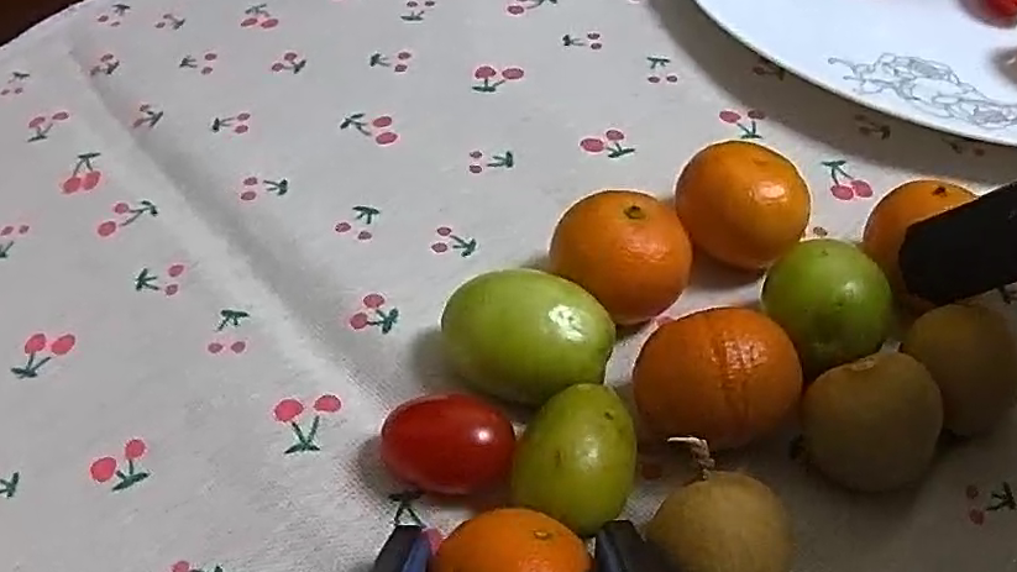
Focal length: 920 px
Q: Going left to right through the image, is the tan fruit seen at (968, 349) the first of the tan fruit seen at (968, 349) and the red tomato seen at (446, 444) you would count?
A: no
Q: If you counted objects on each side of the photo's vertical midline, which side's count, left or right, would include the tan fruit seen at (968, 349)?
A: right
Q: If rows were numbered upward starting from the bottom edge, which of the red tomato seen at (446, 444) or the tan fruit seen at (968, 349) would be in a lower-numbered row?
A: the red tomato
